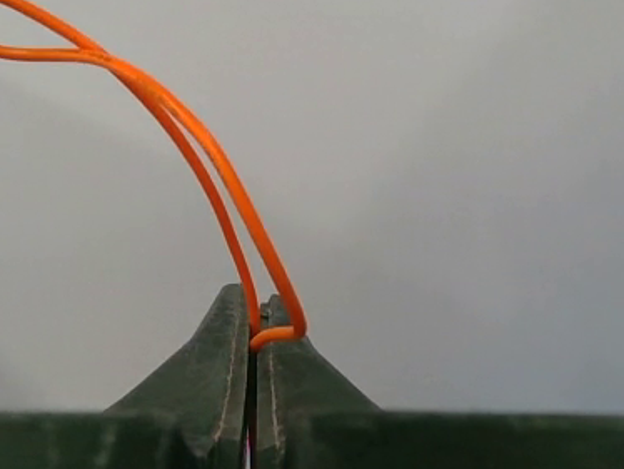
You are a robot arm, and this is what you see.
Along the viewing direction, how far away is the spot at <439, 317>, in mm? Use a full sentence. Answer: Looking through the camera, the spot at <439, 317> is about 590 millimeters away.
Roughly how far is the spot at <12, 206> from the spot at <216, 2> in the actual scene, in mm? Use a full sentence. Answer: The straight-line distance between the spot at <12, 206> and the spot at <216, 2> is 325 millimeters.
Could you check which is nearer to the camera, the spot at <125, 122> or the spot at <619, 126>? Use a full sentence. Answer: Depth-wise, of the spot at <125, 122> and the spot at <619, 126>, the nearer is the spot at <619, 126>.
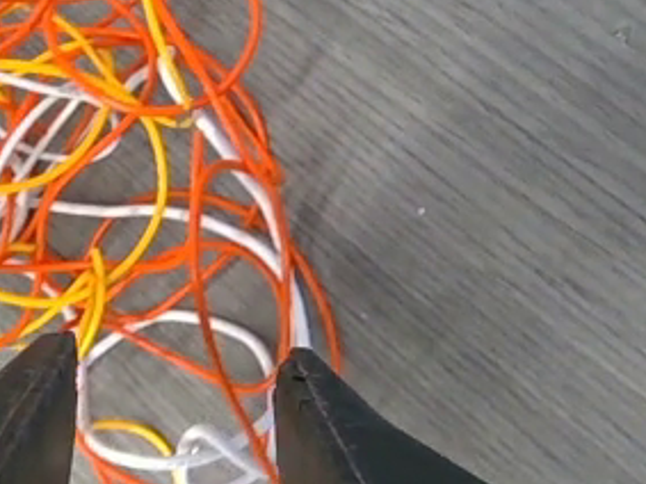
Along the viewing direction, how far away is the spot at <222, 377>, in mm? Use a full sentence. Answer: Looking through the camera, the spot at <222, 377> is about 201 millimeters away.
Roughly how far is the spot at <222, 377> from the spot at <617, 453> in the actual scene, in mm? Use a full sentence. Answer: The straight-line distance between the spot at <222, 377> and the spot at <617, 453> is 82 millimeters.
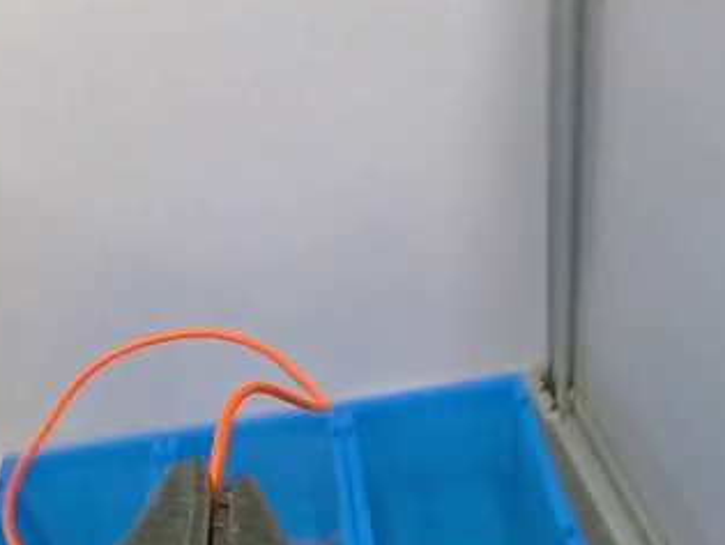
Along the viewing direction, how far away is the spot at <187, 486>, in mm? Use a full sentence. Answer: Looking through the camera, the spot at <187, 486> is about 128 millimeters away.
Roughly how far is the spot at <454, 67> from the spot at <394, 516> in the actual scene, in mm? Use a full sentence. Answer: The straight-line distance between the spot at <454, 67> and the spot at <394, 516> is 382 millimeters.
